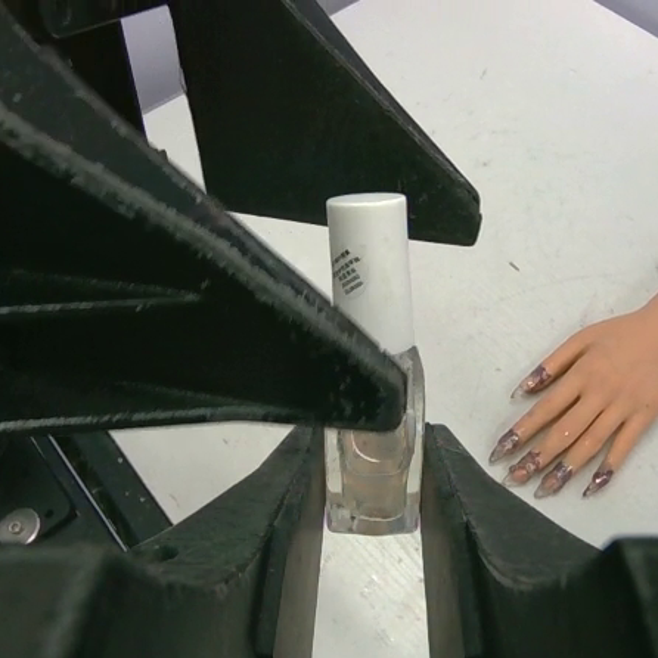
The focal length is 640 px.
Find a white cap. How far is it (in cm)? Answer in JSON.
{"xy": [369, 257], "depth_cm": 11.8}
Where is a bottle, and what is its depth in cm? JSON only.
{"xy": [373, 461], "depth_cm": 12.5}
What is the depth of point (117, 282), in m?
0.096
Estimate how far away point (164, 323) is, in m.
0.099
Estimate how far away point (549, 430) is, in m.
0.466
